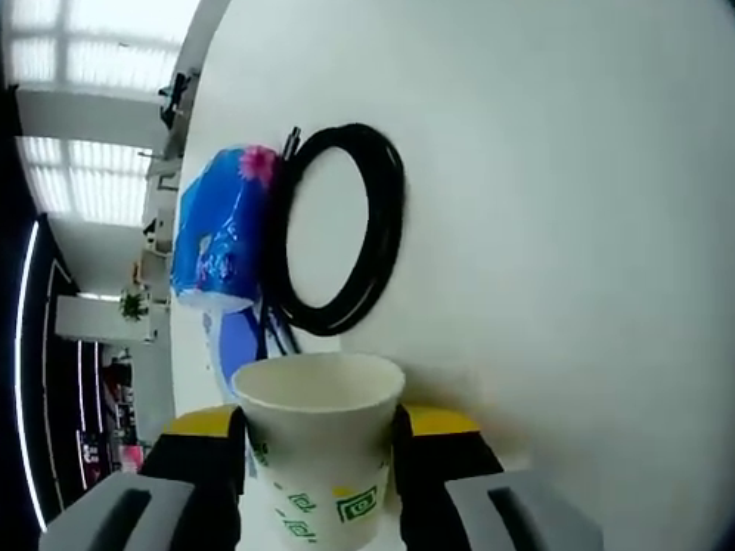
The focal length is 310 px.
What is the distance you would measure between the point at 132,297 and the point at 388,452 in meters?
3.751

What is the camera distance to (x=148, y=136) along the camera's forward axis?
7.318 ft

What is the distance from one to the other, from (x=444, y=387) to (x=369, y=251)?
7.1cm

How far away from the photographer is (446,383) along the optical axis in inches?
4.63

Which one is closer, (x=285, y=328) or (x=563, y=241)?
(x=563, y=241)

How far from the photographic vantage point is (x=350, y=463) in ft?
0.287

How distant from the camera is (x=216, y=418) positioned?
86mm

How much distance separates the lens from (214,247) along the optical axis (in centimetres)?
21.7

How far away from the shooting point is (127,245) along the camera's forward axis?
393.5 centimetres

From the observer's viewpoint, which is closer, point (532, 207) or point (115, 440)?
point (532, 207)

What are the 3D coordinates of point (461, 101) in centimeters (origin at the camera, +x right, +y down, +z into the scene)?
(4.3, -7.5, 11.8)

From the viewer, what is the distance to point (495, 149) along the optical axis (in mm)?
107

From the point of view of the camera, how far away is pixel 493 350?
104mm

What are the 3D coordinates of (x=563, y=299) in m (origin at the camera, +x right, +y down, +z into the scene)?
(0.063, 0.008, 0.086)

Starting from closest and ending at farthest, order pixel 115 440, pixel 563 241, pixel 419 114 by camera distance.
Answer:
pixel 563 241, pixel 419 114, pixel 115 440

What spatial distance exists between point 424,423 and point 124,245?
18.021 feet

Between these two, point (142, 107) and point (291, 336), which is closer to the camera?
point (291, 336)

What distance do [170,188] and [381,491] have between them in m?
3.392

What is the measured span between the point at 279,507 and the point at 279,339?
12.5 cm

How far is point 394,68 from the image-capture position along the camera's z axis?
0.149 metres

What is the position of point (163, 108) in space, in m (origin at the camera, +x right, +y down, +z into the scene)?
(-1.557, -1.311, 1.793)

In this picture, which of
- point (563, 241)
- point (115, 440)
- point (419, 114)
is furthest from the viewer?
point (115, 440)

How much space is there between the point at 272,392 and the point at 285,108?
26.0 centimetres
